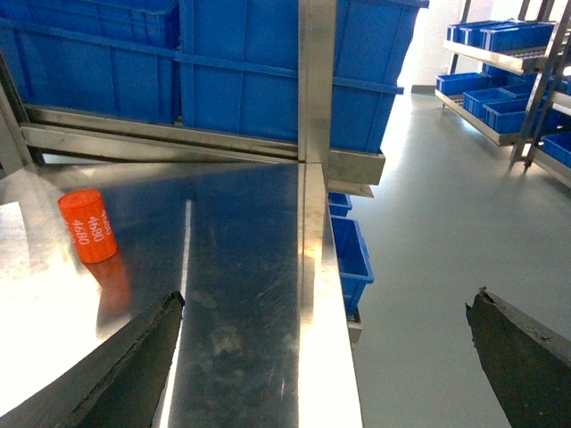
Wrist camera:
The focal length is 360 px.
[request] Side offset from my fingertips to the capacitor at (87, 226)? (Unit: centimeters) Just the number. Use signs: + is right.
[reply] -25.8
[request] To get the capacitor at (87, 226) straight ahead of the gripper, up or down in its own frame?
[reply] down
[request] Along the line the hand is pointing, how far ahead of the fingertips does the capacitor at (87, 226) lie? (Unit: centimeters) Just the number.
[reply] 29.0
